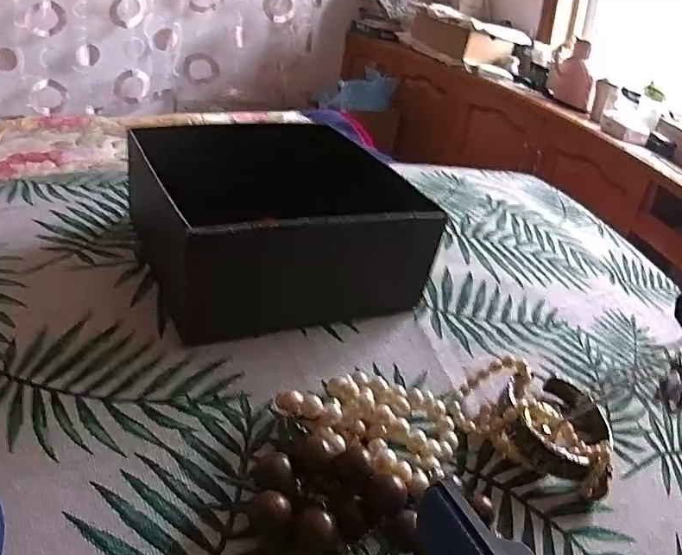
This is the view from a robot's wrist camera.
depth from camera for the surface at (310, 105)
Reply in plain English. Estimated at 2.32 meters.
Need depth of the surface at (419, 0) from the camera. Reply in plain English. Depth: 2.09 meters.
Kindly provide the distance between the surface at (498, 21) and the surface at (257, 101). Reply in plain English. Roughly 1.12 meters in a straight line.
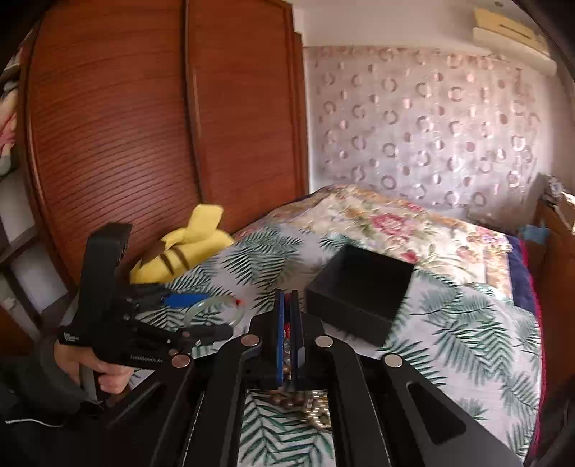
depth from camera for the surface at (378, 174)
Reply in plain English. Estimated at 1.98 meters.
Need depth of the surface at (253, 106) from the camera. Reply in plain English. Depth: 0.98 meters.
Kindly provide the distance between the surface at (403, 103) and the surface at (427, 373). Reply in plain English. Roughly 2.09 meters in a straight line.
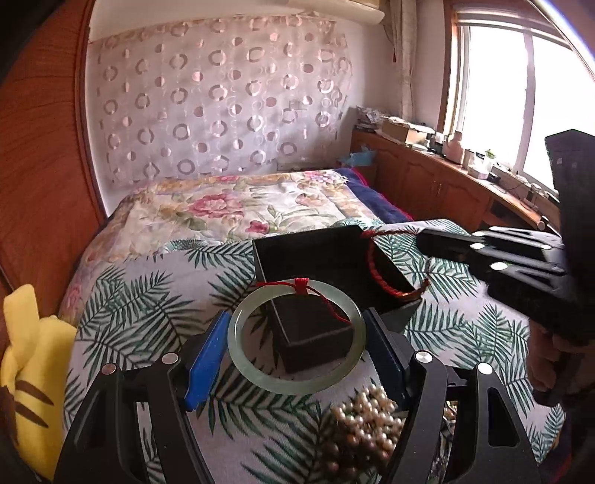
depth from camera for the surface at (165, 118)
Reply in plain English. Estimated at 1.41 meters.
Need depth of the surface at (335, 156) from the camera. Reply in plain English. Depth: 2.10 meters.
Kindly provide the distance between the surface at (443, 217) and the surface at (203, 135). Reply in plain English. Roughly 1.94 meters in a straight line.
